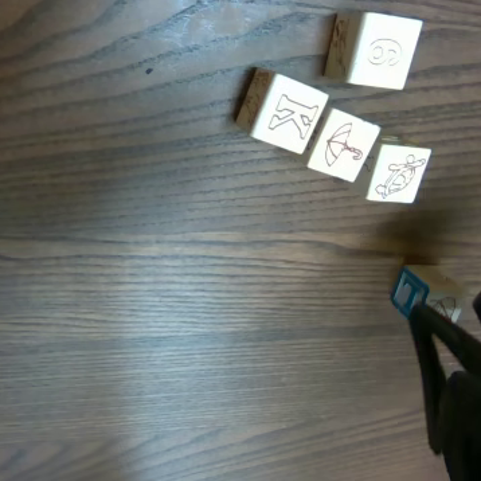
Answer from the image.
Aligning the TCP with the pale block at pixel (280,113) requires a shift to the right.
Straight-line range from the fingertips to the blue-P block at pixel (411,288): 22.8 cm.
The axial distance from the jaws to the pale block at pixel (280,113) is 13.5 cm.
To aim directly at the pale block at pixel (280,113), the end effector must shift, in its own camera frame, up.
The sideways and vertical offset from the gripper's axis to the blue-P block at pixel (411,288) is 13.3 cm to the right and 7.9 cm down.
